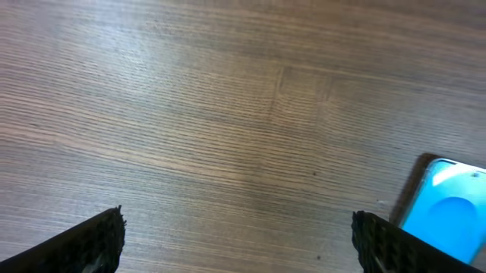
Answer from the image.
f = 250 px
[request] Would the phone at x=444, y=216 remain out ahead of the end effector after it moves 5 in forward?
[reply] No
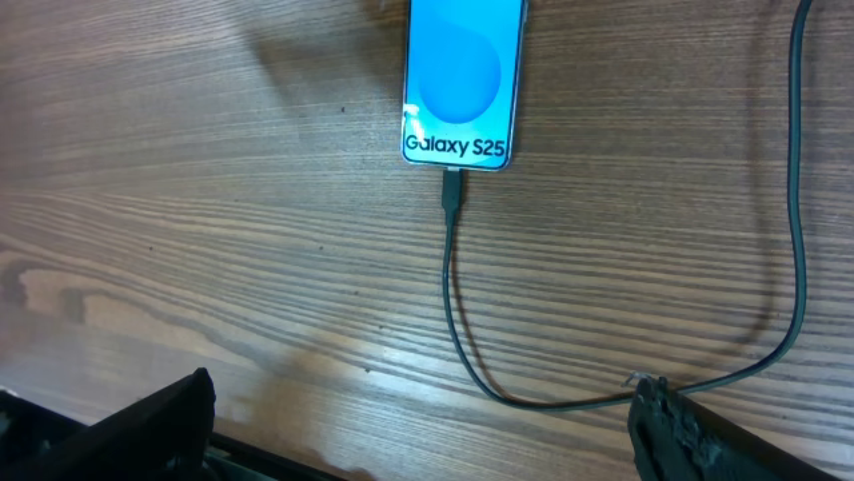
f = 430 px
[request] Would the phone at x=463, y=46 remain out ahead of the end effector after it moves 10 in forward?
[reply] No
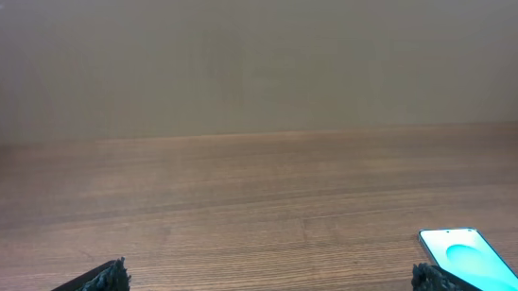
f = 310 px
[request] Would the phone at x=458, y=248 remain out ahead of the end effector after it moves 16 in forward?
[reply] No
